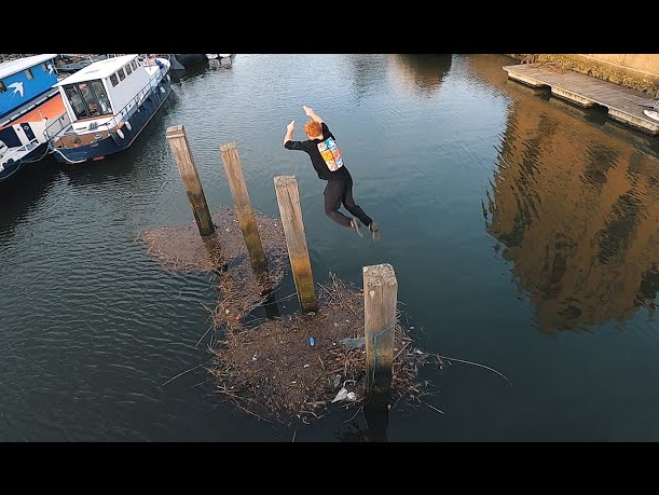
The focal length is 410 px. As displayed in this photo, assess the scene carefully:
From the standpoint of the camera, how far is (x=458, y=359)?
924cm

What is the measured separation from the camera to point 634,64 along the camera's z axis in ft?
70.3

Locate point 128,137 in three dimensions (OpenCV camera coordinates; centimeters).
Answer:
(-1026, -562, 2106)

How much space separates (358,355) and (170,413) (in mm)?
4050

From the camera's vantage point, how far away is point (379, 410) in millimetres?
8130

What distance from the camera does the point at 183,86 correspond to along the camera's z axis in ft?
105

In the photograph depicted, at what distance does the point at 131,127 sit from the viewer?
21.4 metres

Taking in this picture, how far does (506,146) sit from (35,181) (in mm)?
21719

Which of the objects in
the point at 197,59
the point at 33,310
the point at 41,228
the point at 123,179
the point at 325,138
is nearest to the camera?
the point at 325,138

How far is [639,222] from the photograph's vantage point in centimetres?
1345

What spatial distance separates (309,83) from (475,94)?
450 inches

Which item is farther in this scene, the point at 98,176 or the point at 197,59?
the point at 197,59

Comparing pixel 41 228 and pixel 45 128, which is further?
pixel 45 128

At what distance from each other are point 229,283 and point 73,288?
181 inches

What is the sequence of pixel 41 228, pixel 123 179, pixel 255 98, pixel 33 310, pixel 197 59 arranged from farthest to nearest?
1. pixel 197 59
2. pixel 255 98
3. pixel 123 179
4. pixel 41 228
5. pixel 33 310

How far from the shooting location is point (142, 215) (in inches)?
602

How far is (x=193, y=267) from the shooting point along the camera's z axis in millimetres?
12104

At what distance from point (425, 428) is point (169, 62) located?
3563cm

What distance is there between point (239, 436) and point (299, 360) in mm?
1888

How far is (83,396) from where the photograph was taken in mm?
8844

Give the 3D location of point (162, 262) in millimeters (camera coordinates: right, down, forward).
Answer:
(-5065, 459, 12471)

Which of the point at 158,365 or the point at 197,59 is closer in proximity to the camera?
the point at 158,365

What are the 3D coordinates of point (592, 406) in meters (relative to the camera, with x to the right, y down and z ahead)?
(5.35, 3.22, 8.30)
